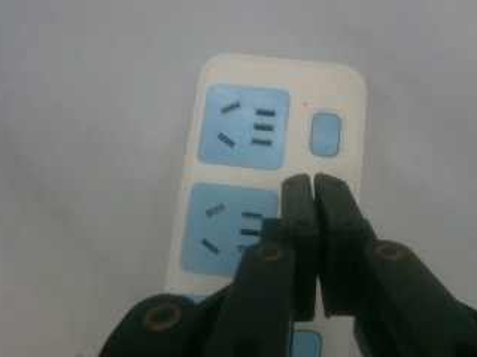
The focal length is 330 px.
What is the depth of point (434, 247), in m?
0.151
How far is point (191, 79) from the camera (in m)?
0.167
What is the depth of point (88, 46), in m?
0.171
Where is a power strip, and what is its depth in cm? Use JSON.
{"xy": [278, 124], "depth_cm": 13.1}
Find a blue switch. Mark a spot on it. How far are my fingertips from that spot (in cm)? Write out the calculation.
Where the fingertips would meet: pixel (308, 197), depth ≈ 11.2 cm
Blue switch: pixel (325, 124), depth ≈ 13.2 cm
Forward = object depth − fingertip depth = 13.2 − 11.2 = 2.0 cm
Right of the fingertips ≈ 0.9 cm
Down from the fingertips ≈ -2.9 cm
Distance = √(forward² + right² + down²) = √(2.0² + 0.9² + (-2.9)²) = 3.6 cm
